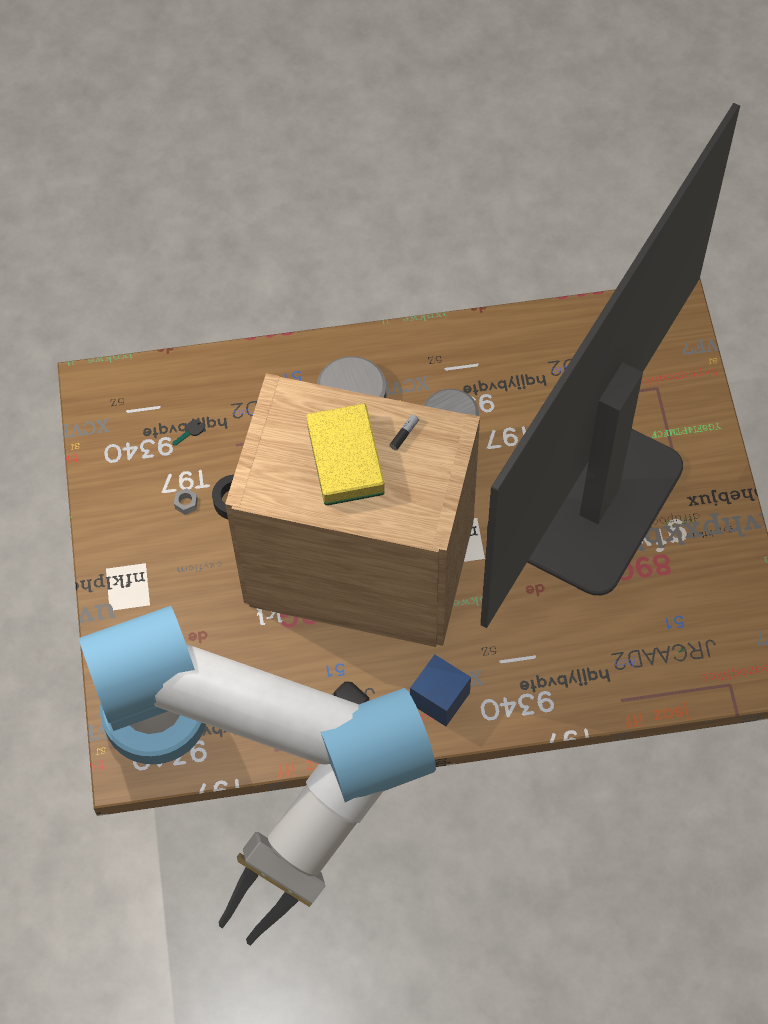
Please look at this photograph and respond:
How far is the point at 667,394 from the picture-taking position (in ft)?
7.827

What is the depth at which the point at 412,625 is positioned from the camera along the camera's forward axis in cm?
219.7

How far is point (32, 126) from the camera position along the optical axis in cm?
334.4

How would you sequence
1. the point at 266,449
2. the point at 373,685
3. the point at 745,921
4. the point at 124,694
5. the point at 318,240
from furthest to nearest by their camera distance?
the point at 318,240 → the point at 745,921 → the point at 373,685 → the point at 266,449 → the point at 124,694

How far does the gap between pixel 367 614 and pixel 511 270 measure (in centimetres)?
114.4

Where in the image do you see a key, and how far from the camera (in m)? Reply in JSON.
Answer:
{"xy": [191, 430], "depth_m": 2.367}

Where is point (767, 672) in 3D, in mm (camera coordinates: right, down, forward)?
(440, 184, 2216)

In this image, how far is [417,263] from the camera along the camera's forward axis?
3204mm

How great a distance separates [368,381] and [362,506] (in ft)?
1.171

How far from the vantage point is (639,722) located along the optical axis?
7.188 ft

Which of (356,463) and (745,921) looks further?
(745,921)

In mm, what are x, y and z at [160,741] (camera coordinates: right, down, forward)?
(-249, 256, 2151)

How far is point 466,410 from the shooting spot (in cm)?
223.9

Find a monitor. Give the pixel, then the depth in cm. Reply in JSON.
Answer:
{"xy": [604, 418], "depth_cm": 208.4}

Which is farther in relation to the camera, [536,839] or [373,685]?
[536,839]

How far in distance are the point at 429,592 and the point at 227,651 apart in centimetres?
27.6

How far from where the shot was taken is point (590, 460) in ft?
7.141

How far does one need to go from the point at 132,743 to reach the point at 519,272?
1.329 meters

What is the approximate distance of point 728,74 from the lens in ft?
11.073
